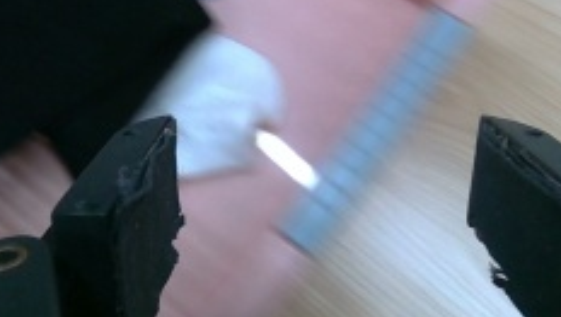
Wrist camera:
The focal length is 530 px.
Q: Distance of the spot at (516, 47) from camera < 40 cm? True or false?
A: True
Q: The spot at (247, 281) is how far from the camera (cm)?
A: 21.3 cm
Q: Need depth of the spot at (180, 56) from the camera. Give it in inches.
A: 8.9 in
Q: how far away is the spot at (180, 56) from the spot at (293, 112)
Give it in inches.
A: 2.2 in
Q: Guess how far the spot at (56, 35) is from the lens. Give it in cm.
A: 21.0 cm
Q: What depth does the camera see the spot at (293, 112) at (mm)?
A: 228 mm
